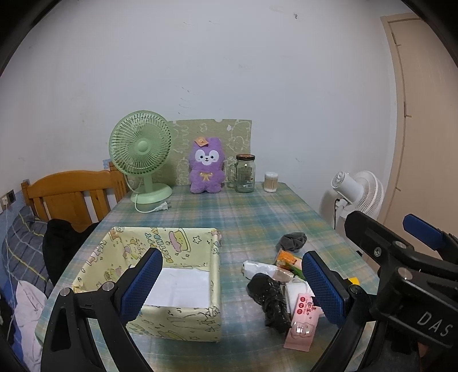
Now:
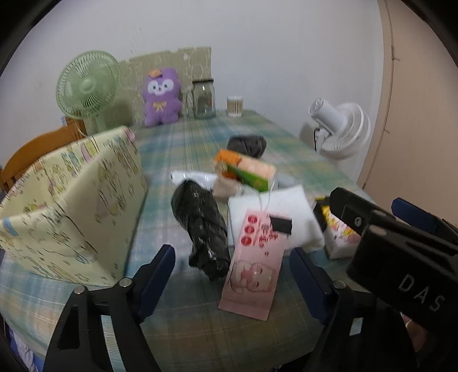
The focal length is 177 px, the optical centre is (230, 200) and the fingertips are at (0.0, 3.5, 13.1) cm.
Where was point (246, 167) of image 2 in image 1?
[299, 265]
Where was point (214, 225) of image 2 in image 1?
[284, 304]
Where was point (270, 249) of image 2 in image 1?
[312, 315]
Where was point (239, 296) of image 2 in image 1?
[295, 340]
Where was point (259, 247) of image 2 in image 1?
[306, 314]
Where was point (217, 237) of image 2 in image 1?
[285, 311]
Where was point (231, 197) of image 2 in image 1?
[287, 283]
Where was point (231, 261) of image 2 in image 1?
[291, 322]
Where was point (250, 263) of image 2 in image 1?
[301, 323]
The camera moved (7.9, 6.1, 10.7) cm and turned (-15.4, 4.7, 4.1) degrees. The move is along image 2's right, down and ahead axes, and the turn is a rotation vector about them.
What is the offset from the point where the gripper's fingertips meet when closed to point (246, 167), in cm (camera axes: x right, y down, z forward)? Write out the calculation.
Same point in image 1: (299, 265)
Lens distortion: too large to triangulate
Depth ≈ 18.1 cm
Right of the camera = (x − centre x) × depth / focal length = (246 − 230) × 18.1 / 177 = 1.6 cm
Down from the camera = (y − centre y) × depth / focal length = (167 − 200) × 18.1 / 177 = -3.4 cm
From the fingertips = (right, down, depth) − fingertips = (1.6, -3.4, 18.1) − (0.0, 3.5, 13.1) = (1.6, -6.9, 5.0) cm
Between the fingers? no
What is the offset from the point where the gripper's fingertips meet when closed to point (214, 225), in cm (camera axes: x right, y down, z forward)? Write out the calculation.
Same point in image 1: (284, 304)
Lens distortion: too large to triangulate
Depth ≈ 14.2 cm
Right of the camera = (x − centre x) × depth / focal length = (214 − 230) × 14.2 / 177 = -1.3 cm
Down from the camera = (y − centre y) × depth / focal length = (225 − 200) × 14.2 / 177 = 2.0 cm
From the fingertips = (right, down, depth) − fingertips = (-1.3, 2.0, 14.2) − (0.0, 3.5, 13.1) = (-1.3, -1.5, 1.1) cm
Between the fingers? maybe
